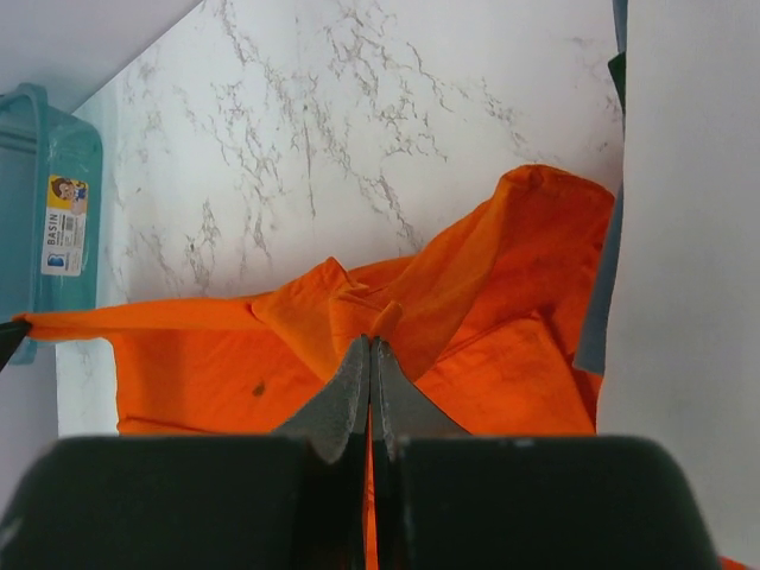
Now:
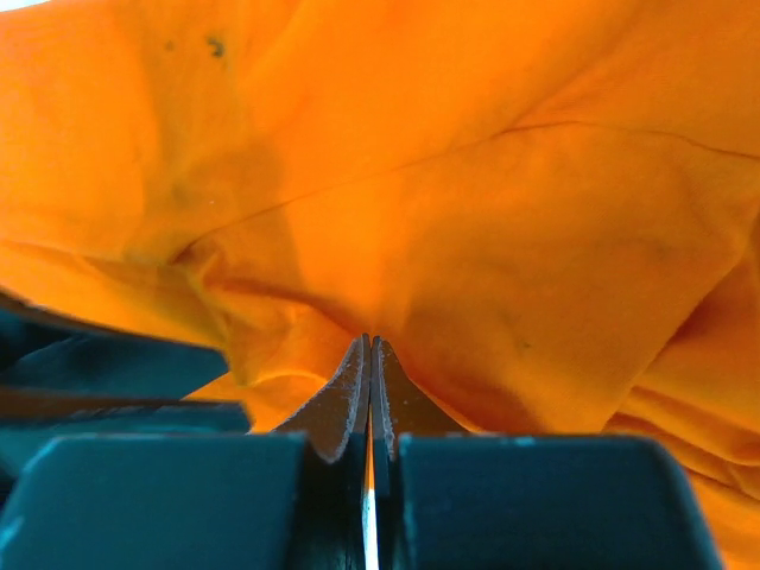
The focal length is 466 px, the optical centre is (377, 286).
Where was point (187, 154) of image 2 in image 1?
hidden
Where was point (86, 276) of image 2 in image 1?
hidden
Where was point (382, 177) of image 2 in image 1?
hidden
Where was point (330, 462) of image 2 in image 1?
on the gripper
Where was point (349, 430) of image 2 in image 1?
on the gripper
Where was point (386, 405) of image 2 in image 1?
on the gripper
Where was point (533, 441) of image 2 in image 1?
on the gripper
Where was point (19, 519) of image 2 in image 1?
on the gripper
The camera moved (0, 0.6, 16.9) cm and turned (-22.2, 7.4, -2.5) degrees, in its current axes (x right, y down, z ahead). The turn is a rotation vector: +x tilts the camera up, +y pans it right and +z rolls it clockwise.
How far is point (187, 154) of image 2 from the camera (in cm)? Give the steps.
In image 1: hidden, so can't triangulate
Depth ~ 19.4 cm
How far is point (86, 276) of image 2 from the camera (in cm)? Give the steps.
In image 1: hidden, so can't triangulate
Depth ~ 26.6 cm
